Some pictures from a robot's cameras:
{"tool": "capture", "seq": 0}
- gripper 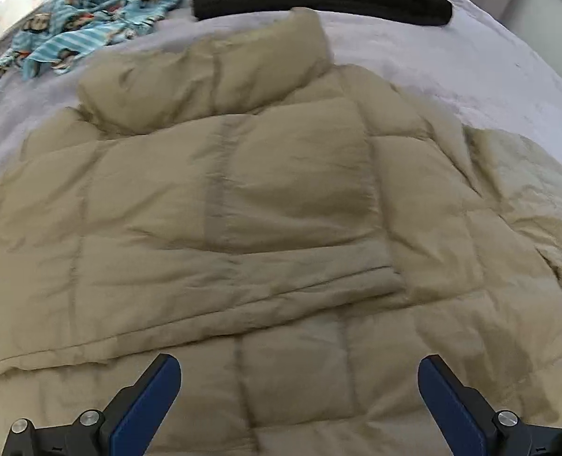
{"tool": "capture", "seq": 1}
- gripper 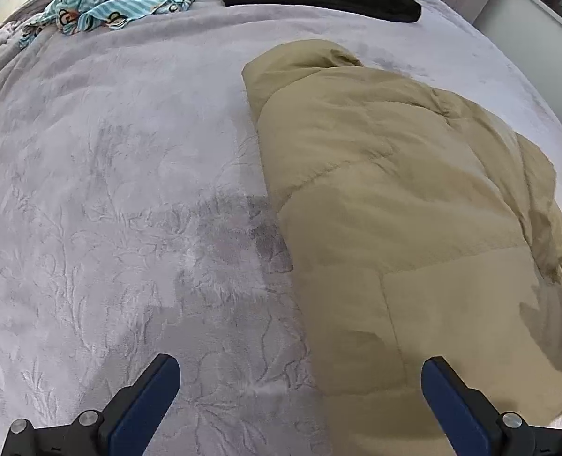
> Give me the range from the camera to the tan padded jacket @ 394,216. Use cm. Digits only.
15.5
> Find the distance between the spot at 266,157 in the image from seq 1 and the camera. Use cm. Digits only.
21.3
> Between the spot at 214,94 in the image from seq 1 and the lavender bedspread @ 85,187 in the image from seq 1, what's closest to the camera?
lavender bedspread @ 85,187 in the image from seq 1
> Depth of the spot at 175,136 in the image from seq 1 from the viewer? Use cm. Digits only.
28.4
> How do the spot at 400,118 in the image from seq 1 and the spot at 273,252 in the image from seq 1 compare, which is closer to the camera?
spot at 400,118 in the image from seq 1
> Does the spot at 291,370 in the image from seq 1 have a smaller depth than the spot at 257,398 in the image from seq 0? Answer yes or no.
No
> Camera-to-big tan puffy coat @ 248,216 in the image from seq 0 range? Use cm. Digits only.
15.9
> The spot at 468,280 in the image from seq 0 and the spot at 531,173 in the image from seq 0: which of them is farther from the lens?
spot at 531,173 in the image from seq 0
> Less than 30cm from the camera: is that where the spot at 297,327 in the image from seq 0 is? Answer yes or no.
Yes
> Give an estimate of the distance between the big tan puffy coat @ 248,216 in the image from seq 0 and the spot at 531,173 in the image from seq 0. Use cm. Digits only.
25.3
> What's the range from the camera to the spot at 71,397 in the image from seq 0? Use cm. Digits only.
11.5
